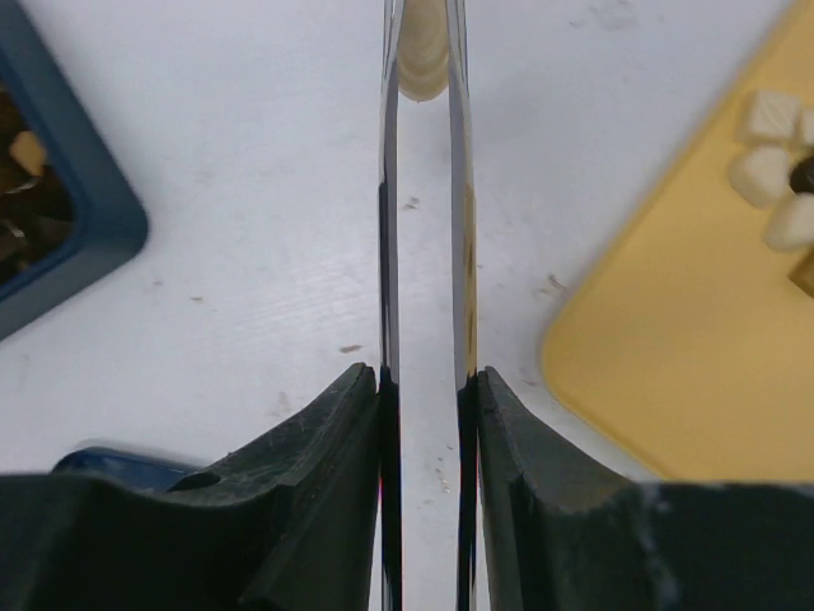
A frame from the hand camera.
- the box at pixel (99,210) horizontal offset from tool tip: left by 17.5 centimetres
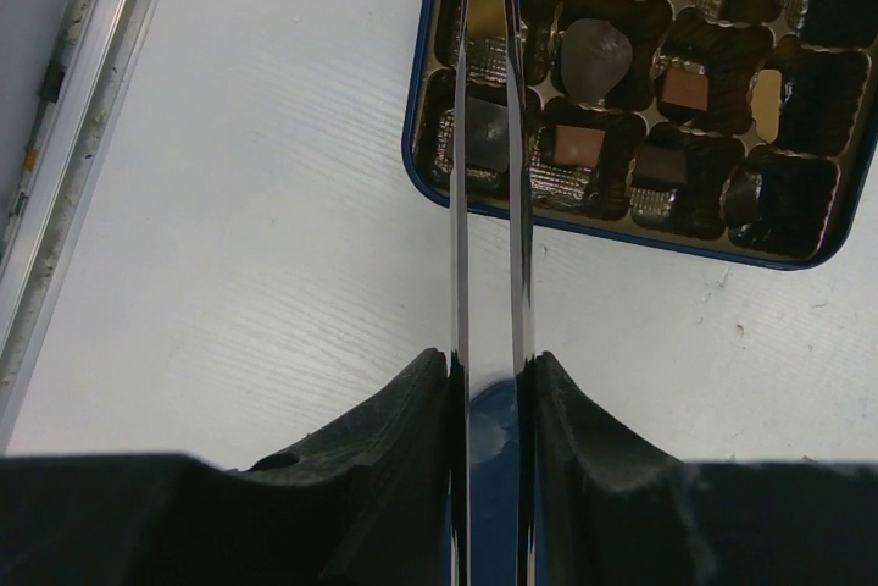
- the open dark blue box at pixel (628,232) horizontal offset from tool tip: right by 5.2 centimetres
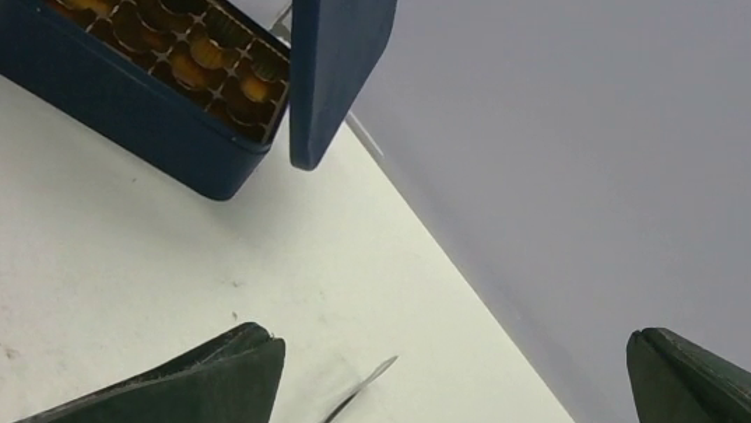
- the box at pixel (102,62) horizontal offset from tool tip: left by 22.3 centimetres
